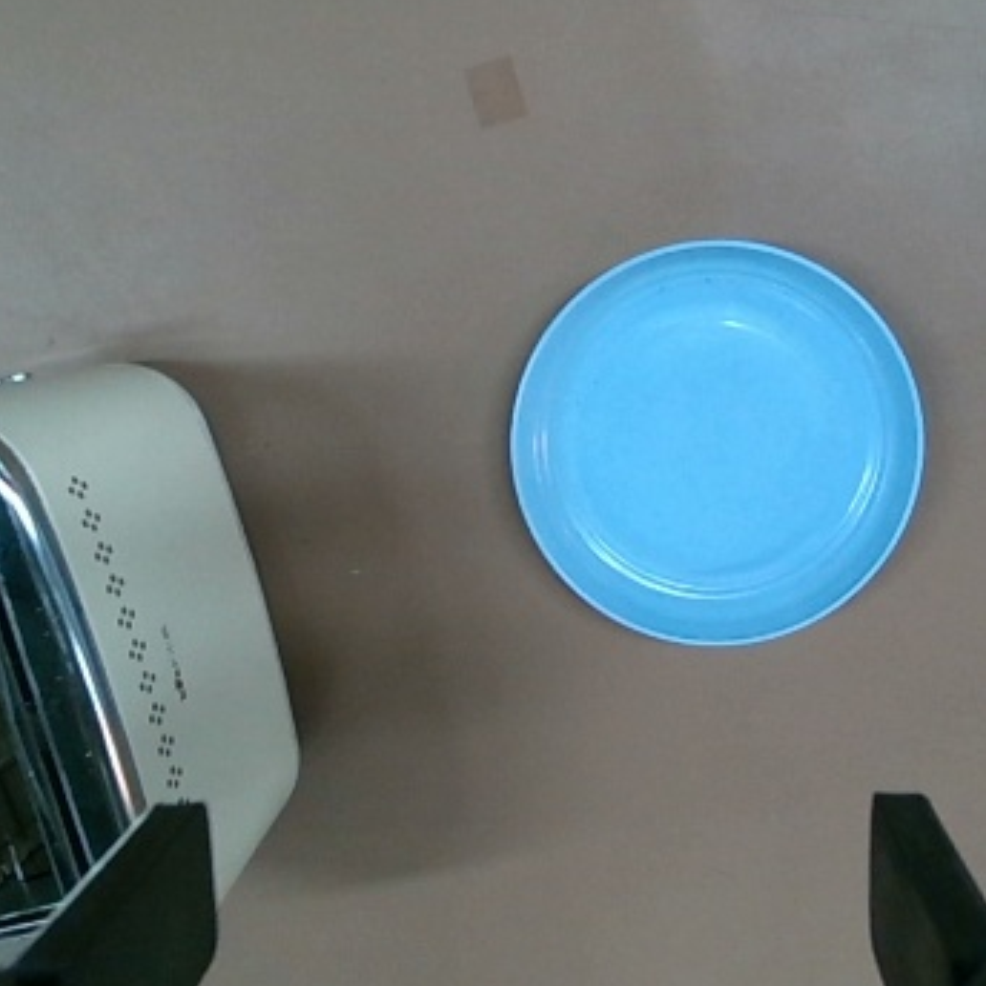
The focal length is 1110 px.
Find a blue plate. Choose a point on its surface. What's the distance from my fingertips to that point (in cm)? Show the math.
Where the fingertips would meet: pixel (549, 821), depth: about 16.4 cm
Blue plate: pixel (715, 434), depth: about 54.8 cm
Forward = object depth - fingertip depth = 54.8 - 16.4 = 38.4 cm
Right of the fingertips: about 5.7 cm
Down from the fingertips: about -4.6 cm
Straight-line distance = sqrt(forward^2 + right^2 + down^2) = sqrt(38.4^2 + 5.7^2 + (-4.6)^2) = 39.1 cm
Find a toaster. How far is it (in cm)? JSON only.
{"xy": [21, 554], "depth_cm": 38.2}
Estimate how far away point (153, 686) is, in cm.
42.6
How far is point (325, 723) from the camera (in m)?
0.578
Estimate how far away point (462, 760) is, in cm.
58.1
